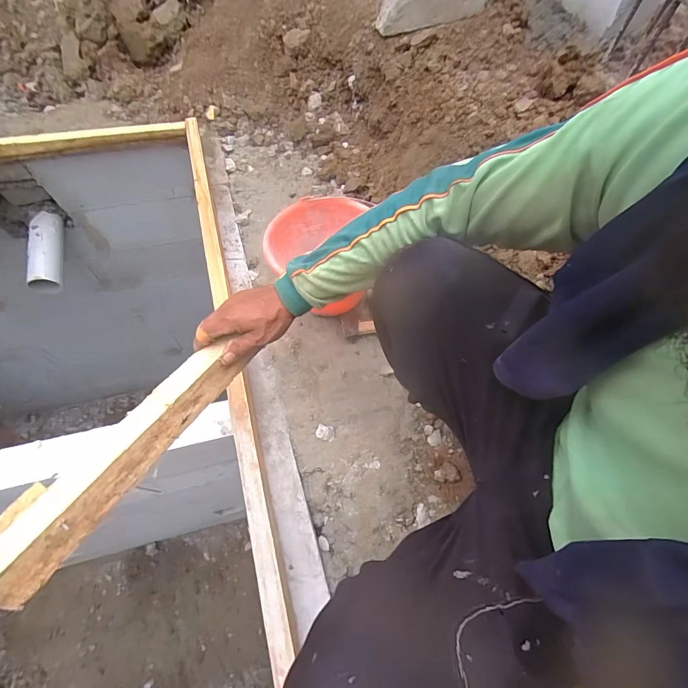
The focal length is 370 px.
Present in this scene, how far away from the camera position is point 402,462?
690 mm

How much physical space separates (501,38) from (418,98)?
0.259m

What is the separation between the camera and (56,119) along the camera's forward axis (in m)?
1.108

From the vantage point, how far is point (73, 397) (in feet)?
6.774

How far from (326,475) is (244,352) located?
32.3cm

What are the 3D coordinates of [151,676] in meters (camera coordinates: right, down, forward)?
(-0.859, 1.486, 1.649)

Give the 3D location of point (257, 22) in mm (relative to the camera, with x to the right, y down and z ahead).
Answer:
(-284, -1058, 1214)

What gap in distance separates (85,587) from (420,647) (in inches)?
86.91

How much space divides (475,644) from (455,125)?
965 mm

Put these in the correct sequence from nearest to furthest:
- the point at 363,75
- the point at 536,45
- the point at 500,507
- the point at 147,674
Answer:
the point at 500,507
the point at 536,45
the point at 363,75
the point at 147,674

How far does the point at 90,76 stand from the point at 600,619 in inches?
67.05

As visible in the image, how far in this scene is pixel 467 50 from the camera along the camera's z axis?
3.021 ft

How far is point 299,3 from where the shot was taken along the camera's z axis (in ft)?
4.099

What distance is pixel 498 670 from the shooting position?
0.272 metres

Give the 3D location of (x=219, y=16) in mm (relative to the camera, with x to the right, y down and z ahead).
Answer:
(-419, -1103, 1241)

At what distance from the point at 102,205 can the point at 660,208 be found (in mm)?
1431

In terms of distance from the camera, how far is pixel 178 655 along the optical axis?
1703mm

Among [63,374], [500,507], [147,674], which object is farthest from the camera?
[63,374]

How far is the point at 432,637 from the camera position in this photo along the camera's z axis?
0.987ft

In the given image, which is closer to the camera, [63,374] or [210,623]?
[210,623]

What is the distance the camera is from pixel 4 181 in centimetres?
105.0

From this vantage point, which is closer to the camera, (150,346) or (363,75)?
(363,75)

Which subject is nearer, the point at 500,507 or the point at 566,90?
the point at 500,507
